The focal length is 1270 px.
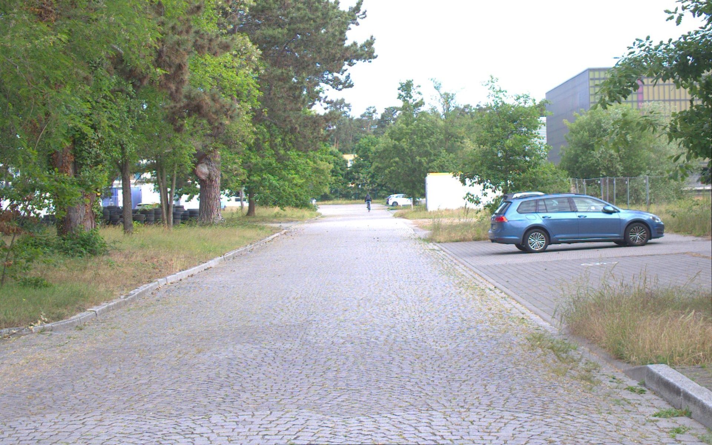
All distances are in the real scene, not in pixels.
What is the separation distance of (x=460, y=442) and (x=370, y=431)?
2.16 ft

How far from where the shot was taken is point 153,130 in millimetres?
41278

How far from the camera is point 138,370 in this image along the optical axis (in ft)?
37.9

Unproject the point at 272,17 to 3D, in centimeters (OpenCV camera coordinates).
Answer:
(-309, -755, 4822)

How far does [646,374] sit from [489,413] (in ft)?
7.34

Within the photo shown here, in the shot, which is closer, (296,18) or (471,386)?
(471,386)

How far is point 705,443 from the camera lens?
8045 millimetres

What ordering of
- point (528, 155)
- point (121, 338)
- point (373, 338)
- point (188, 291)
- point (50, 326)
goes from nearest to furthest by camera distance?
point (373, 338) → point (121, 338) → point (50, 326) → point (188, 291) → point (528, 155)

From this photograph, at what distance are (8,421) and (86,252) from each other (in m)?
17.8

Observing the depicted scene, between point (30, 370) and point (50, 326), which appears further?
point (50, 326)

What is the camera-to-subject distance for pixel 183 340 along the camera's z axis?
45.8 feet

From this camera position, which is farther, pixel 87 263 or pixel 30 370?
pixel 87 263

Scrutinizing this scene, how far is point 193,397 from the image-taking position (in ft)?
32.2

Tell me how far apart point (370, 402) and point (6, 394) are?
10.6 ft

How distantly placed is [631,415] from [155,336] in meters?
7.23

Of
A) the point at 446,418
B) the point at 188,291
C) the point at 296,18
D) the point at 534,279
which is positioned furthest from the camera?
the point at 296,18

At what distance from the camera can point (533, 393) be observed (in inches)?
383

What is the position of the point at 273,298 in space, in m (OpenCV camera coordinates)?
(-1.24, 1.23, 19.51)

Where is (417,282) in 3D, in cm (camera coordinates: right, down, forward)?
(115, 114, 2280)

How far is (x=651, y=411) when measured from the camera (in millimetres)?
9224

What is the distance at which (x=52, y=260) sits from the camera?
2478 cm

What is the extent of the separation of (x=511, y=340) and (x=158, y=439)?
630 cm

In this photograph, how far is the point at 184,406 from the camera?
943 cm
